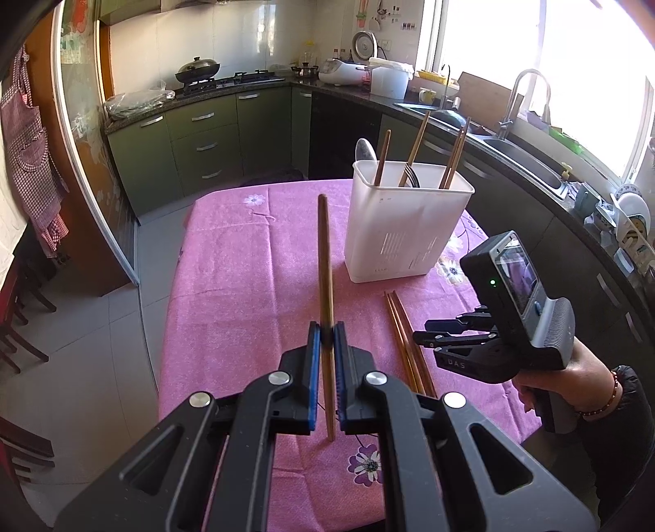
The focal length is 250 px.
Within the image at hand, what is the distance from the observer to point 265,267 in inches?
14.24

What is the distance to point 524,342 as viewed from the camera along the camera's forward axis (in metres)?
0.138

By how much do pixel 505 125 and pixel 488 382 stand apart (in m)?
1.203

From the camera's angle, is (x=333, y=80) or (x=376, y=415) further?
(x=333, y=80)

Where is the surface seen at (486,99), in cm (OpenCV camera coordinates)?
(83.7, -87.5, 88.2)

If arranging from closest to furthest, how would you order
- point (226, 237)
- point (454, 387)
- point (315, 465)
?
1. point (315, 465)
2. point (454, 387)
3. point (226, 237)

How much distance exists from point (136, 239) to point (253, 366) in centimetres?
164.5

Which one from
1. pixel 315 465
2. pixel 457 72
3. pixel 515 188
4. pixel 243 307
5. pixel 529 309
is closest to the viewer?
pixel 529 309

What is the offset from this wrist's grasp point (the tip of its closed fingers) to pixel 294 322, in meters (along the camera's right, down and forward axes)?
(-0.037, 0.032, 0.174)

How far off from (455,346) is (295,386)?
19.2 centimetres

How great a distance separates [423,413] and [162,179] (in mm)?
1839

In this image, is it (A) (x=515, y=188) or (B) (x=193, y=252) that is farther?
(A) (x=515, y=188)

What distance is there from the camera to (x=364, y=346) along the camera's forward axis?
0.290 metres

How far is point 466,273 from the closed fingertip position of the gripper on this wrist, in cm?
11.9

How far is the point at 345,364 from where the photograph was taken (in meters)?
0.091

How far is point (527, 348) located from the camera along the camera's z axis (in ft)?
0.446

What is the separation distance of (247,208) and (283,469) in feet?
1.396

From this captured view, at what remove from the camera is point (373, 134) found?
1.047 m

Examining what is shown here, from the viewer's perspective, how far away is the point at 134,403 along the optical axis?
0.738 metres

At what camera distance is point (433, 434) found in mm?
62

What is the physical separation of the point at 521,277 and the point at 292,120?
1840 mm

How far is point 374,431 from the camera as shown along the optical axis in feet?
0.222

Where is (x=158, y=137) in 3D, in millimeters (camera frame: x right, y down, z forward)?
(-1034, -812, 1149)

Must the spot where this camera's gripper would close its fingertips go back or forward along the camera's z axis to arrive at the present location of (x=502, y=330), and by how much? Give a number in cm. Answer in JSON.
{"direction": "forward", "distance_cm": 2.5}

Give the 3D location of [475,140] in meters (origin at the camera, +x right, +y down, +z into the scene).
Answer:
(0.542, -0.459, 0.701)

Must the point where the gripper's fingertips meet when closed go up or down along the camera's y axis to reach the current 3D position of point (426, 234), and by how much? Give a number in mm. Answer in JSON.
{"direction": "up", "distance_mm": 77}

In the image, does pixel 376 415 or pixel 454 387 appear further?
pixel 454 387
